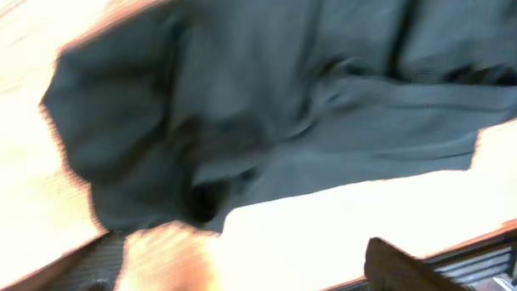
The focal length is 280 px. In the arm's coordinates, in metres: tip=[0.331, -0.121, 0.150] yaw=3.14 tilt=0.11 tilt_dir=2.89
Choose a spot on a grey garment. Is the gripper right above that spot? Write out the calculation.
Grey garment: at (246, 99)
Going straight down, the gripper lands at: (225, 104)
Error right in the image ≈ 0.017 m
Error up in the image ≈ 0.004 m
Image right, in the arm's axes = (cos(yaw), sin(yaw)) = (cos(3.14), sin(3.14)) = (-1.000, 0.002)
Image up, in the arm's axes = (-sin(yaw), cos(yaw)) = (-0.002, -1.000)
Move = error right × image right + error up × image up = 0.017 × (-1.000, 0.002) + 0.004 × (-0.002, -1.000) = (-0.017, -0.004) m
New position = tip + move = (0.331, -0.121) + (-0.017, -0.004) = (0.314, -0.125) m
Distance to move = √((-0.017)² + (-0.004)²) = 0.017 m
Lined up (within 0.02 m)? 0.017 < 0.02, so yes
